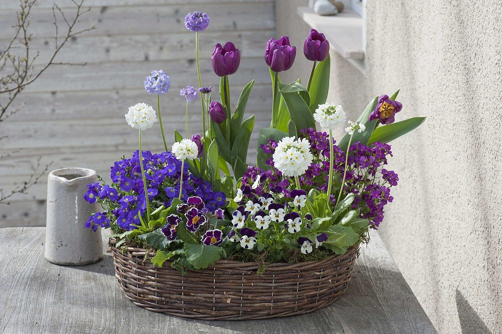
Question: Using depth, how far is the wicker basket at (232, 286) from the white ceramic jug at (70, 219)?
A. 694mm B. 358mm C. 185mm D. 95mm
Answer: B

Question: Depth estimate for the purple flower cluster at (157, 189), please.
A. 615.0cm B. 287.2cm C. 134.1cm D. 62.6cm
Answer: C

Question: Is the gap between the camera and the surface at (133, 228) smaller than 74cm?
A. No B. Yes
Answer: A

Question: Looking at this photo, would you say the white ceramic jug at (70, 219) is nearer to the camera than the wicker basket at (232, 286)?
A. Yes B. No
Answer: B

